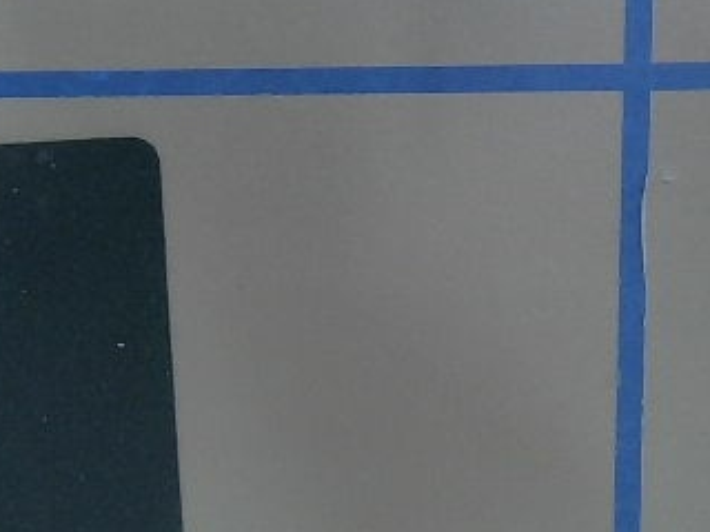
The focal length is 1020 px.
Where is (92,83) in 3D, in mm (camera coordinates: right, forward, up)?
(-100, 394, 70)

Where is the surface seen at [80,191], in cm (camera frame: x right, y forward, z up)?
(-10.5, 39.8, 2.9)

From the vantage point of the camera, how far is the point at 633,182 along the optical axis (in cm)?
37.7

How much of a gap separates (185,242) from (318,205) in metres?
0.054

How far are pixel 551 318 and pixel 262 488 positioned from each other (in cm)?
13.1

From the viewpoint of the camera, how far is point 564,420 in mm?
388

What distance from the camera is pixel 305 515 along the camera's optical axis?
0.401m

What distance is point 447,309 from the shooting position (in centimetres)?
38.9

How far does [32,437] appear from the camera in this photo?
0.409 m

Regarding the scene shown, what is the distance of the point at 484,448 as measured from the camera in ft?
1.286

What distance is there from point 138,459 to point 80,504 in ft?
0.098

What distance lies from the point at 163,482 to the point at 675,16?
264 mm

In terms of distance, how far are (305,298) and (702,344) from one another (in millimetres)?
151

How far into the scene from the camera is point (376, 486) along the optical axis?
1.305ft

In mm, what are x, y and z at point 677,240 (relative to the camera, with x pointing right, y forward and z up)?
(120, 378, 10)

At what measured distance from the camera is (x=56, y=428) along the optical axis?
0.408 m

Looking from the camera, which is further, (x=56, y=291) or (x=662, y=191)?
(x=56, y=291)

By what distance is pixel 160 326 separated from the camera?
0.400 meters

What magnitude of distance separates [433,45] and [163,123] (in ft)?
0.350
